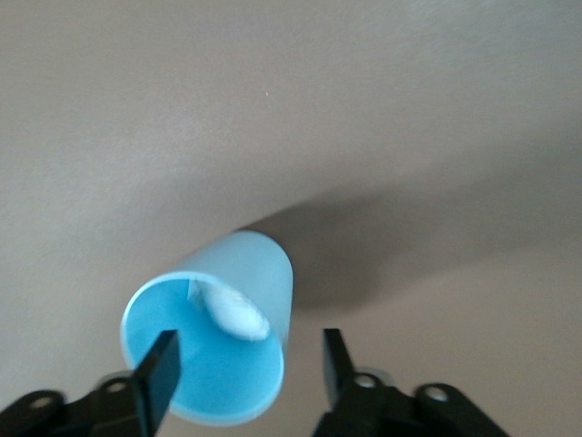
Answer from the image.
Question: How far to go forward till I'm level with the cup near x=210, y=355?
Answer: Still 0.029 m.

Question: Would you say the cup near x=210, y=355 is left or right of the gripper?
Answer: It's left for the cup near x=210, y=355.

